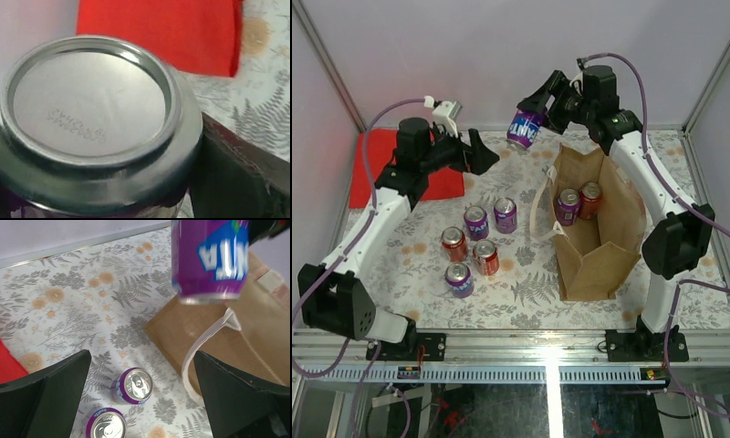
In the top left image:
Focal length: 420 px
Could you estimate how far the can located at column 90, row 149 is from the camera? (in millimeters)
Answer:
The can located at column 90, row 149 sits about 105 millimeters away.
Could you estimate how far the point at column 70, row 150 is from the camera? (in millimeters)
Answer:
The point at column 70, row 150 sits about 104 millimeters away.
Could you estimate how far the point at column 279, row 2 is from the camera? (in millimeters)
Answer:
The point at column 279, row 2 sits about 466 millimeters away.
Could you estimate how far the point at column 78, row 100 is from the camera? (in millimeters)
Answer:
The point at column 78, row 100 sits about 116 millimeters away.
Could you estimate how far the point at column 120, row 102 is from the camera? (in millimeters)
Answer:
The point at column 120, row 102 sits about 117 millimeters away.
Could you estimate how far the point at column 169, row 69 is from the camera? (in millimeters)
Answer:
The point at column 169, row 69 sits about 128 millimeters away.
